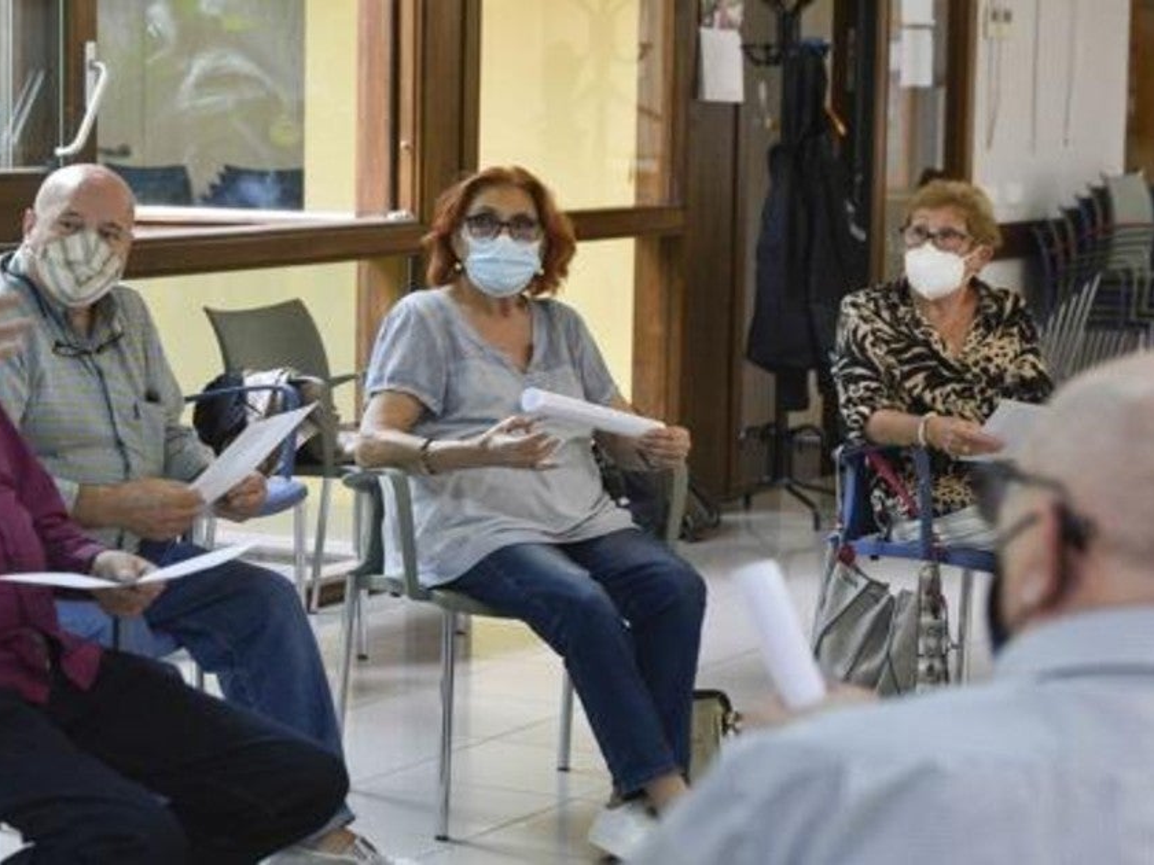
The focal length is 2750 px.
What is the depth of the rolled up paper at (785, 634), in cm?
190.0
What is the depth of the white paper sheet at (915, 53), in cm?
1018.8
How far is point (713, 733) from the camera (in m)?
4.984
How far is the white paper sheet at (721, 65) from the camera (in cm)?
857.0
